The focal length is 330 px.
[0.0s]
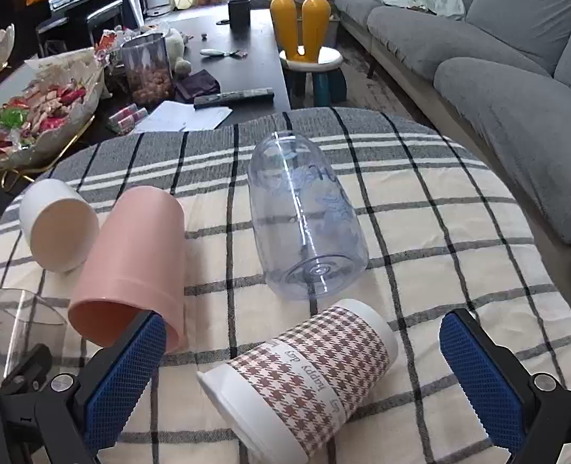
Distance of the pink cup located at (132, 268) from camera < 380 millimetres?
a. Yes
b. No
a
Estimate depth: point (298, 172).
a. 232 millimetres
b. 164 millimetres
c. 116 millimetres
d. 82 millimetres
a
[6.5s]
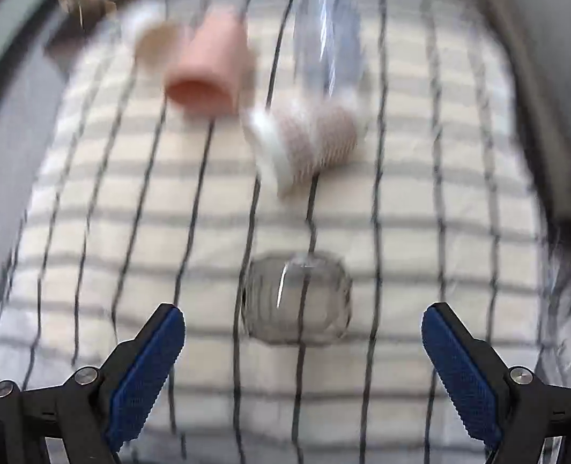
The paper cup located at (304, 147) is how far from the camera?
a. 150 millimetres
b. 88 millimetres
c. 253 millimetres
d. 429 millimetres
c
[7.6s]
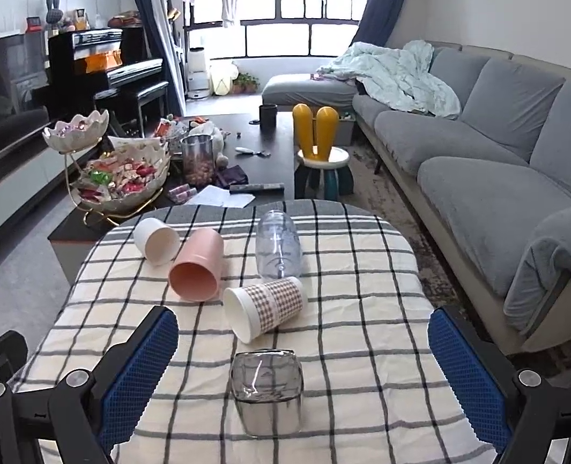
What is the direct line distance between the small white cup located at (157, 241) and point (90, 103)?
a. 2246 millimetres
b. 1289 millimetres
a
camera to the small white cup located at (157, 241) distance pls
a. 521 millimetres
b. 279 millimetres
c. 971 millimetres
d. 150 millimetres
a
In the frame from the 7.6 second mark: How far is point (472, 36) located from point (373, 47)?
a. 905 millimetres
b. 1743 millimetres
a
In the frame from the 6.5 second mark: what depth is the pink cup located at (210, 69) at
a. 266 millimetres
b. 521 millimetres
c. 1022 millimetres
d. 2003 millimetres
a
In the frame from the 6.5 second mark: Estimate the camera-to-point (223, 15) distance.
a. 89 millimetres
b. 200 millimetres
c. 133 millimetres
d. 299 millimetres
d
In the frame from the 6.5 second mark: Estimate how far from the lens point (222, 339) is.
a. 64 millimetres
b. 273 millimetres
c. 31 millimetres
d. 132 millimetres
b
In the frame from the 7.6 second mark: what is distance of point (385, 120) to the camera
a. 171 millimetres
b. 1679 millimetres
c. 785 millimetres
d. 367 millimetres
b
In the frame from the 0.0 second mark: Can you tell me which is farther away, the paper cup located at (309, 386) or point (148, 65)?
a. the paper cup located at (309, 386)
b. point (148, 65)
b
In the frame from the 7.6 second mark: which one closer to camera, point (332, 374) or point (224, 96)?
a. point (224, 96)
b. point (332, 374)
b
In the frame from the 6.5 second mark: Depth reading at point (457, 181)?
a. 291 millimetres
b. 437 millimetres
a
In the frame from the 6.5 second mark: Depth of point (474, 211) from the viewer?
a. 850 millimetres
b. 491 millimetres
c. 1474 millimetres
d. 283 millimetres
d
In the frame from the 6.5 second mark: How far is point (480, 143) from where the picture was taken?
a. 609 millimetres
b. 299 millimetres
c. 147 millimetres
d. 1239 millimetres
b
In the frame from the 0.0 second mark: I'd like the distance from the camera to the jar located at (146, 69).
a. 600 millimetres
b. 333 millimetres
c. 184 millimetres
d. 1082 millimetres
a
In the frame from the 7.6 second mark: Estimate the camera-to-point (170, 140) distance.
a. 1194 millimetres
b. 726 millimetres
a
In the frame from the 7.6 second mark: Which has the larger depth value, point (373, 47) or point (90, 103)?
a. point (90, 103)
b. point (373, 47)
b
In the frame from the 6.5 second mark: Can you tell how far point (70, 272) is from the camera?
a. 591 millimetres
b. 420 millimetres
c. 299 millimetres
c
